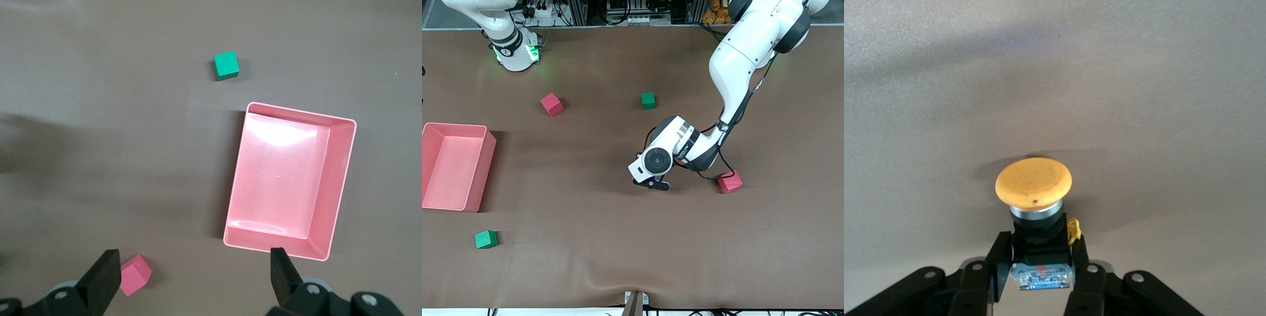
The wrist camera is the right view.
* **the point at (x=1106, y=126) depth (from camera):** 135 mm
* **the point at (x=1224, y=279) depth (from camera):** 203 mm
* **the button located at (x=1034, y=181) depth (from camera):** 123 mm
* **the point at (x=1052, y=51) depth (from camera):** 116 mm
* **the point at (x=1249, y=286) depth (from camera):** 209 mm
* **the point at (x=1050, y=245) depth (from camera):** 136 mm
